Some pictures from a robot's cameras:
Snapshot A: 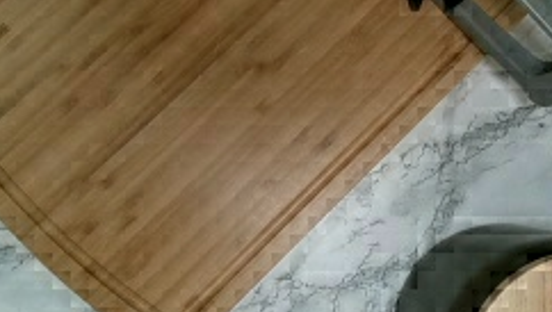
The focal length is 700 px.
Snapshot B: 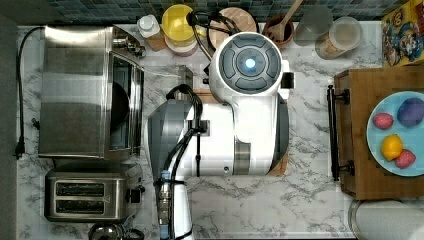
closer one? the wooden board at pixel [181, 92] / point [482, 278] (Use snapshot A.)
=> Point [482, 278]
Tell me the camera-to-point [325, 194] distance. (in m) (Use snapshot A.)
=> 0.505 m
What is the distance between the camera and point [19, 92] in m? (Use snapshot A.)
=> 0.509 m
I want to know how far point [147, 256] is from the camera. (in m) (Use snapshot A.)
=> 0.506 m
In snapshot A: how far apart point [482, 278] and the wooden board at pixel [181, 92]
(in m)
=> 0.244 m
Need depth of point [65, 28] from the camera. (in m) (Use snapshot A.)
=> 0.510 m
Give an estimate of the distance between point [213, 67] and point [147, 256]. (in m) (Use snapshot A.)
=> 0.142 m
